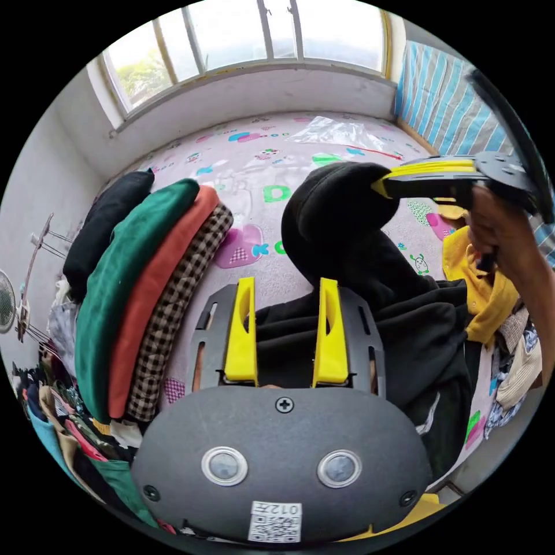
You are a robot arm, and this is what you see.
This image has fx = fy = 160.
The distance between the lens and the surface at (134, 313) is 8.1 inches.
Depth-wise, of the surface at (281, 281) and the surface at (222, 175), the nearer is the surface at (281, 281).
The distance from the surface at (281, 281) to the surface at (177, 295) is 8.5 inches.
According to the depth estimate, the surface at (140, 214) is 8.8 inches from the camera.
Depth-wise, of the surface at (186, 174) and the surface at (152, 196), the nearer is the surface at (152, 196).
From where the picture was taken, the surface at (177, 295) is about 11.0 inches away.
